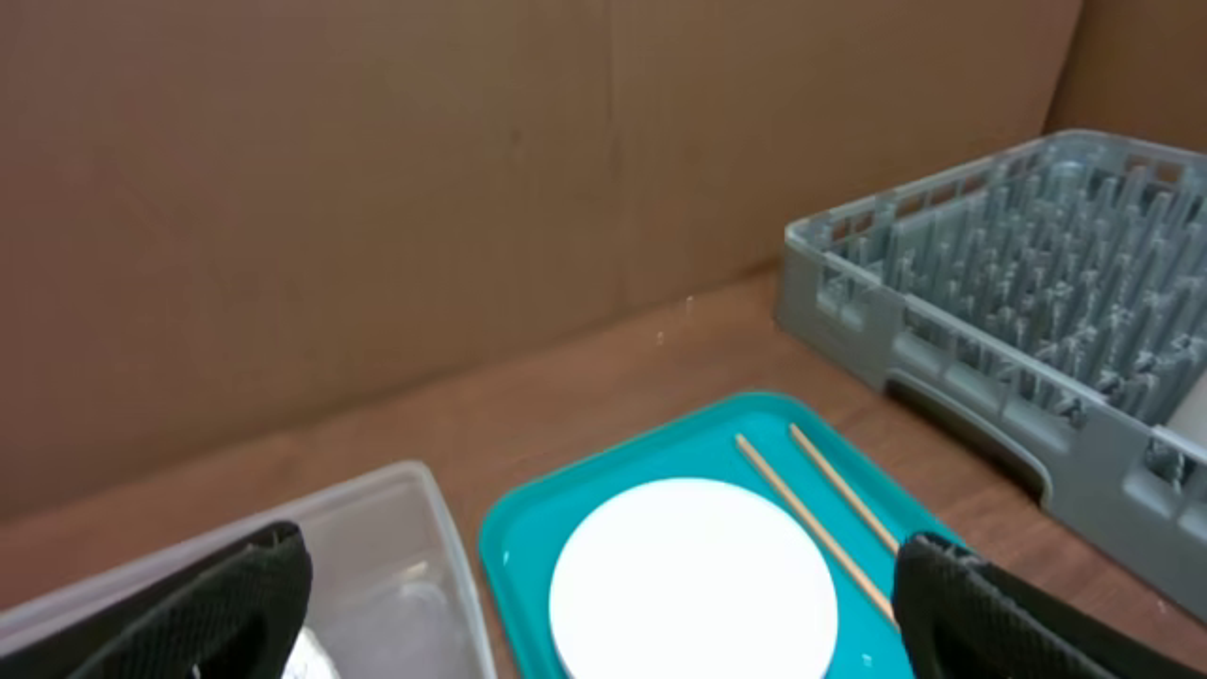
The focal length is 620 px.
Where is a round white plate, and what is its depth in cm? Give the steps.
Position in the image: (693, 585)
Edges: (553, 579), (830, 579)
Span in pixels = 830 − 553 = 277 px
Physical span ≈ 18.5 cm
Distance = focal length × physical span ÷ span in pixels = 620 × 18.5 ÷ 277 = 41.4 cm
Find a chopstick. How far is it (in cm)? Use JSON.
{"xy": [747, 449], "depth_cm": 52.0}
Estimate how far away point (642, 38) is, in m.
0.559
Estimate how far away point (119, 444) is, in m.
0.562
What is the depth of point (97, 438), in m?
0.551
